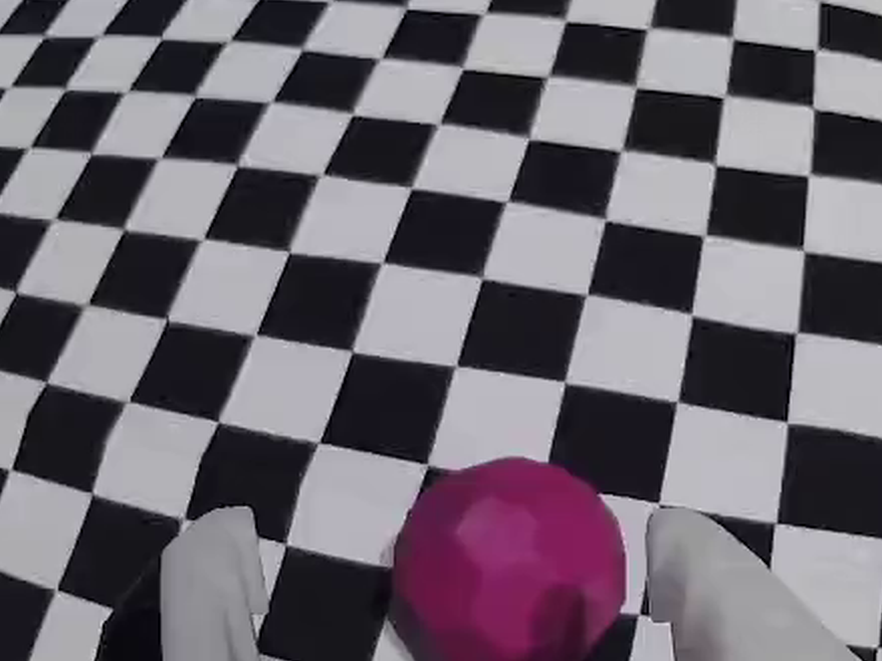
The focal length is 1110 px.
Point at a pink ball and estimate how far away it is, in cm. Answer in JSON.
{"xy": [509, 549], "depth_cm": 14.6}
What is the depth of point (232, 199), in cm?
22.6
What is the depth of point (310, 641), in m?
0.173
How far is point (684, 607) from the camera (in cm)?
10.5
